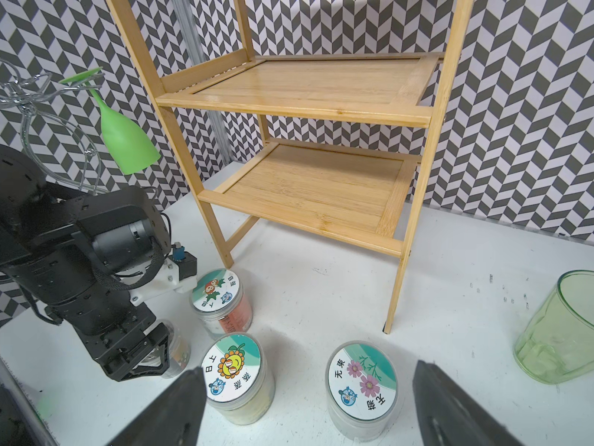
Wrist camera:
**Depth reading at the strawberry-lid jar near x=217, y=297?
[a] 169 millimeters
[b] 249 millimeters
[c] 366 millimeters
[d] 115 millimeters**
[c] 366 millimeters

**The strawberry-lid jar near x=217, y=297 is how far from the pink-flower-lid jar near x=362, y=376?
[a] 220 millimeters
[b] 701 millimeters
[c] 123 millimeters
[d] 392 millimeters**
[a] 220 millimeters

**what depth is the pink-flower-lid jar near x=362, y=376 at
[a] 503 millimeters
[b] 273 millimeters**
[b] 273 millimeters

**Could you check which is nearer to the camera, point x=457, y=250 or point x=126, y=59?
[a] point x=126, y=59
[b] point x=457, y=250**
[b] point x=457, y=250

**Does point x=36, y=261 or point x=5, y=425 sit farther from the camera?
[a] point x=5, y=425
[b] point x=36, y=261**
[a] point x=5, y=425

